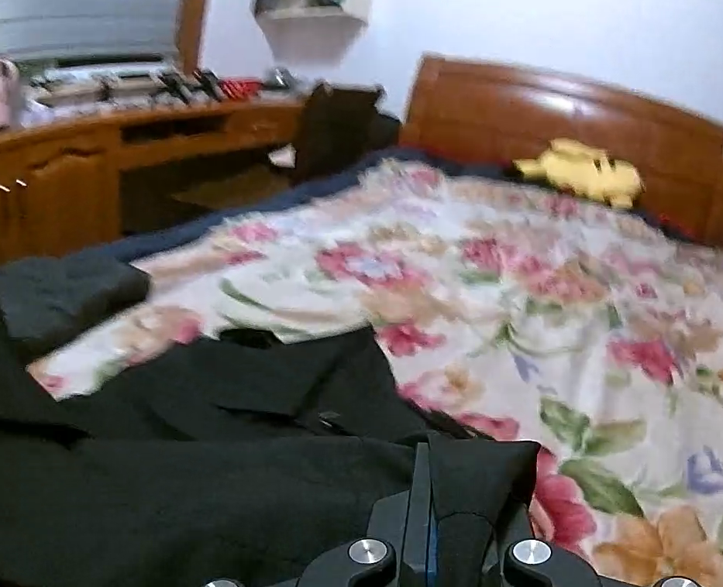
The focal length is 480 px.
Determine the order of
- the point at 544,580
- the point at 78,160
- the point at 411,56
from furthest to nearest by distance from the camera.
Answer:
1. the point at 411,56
2. the point at 78,160
3. the point at 544,580

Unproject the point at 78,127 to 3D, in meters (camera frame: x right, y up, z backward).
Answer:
(-0.817, 0.473, -1.163)

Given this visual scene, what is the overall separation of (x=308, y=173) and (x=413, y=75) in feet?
2.714

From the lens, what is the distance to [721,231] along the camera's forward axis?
1495mm

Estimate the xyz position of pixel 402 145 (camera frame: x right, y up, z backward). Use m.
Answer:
(0.159, 0.629, -2.024)

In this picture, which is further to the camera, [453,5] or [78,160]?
[453,5]

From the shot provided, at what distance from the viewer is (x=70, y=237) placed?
125.1cm

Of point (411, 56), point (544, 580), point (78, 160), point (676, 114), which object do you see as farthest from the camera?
point (411, 56)

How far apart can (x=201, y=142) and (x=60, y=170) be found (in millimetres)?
559

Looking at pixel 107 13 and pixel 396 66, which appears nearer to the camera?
pixel 107 13

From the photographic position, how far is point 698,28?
1344 mm

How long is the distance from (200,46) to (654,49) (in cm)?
186.7

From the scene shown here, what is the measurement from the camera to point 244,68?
2.142 m

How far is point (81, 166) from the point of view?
121.1 cm

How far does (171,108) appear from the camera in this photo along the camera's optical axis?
1.422 metres

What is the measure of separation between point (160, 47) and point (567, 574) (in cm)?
218.8

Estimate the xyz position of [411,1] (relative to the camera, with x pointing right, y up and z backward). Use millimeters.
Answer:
(164, 1304, -1899)

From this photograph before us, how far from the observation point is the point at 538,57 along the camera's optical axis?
1.719 metres

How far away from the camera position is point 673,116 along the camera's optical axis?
1.508 metres

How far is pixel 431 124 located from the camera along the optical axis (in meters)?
1.968

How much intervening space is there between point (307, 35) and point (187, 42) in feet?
2.040

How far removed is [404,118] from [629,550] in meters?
1.979

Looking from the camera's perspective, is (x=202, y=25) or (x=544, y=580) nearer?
(x=544, y=580)
